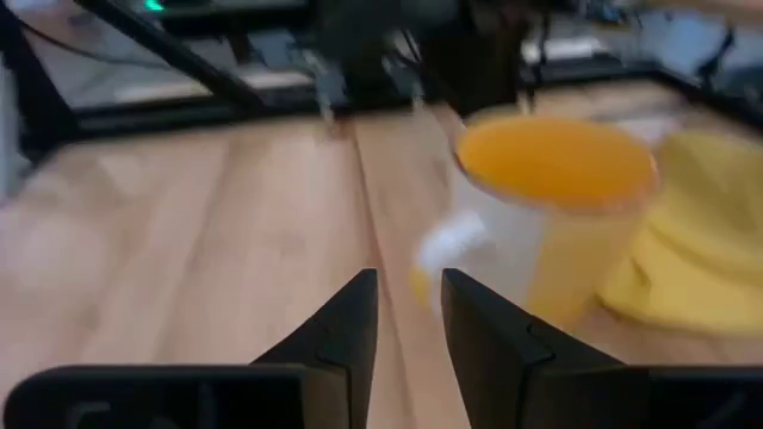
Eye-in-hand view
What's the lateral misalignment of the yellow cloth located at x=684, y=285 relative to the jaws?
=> right 16.8cm
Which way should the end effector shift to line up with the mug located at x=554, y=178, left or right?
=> right
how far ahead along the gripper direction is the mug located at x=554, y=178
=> 10.2cm
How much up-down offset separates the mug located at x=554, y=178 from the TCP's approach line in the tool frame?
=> up 0.4cm
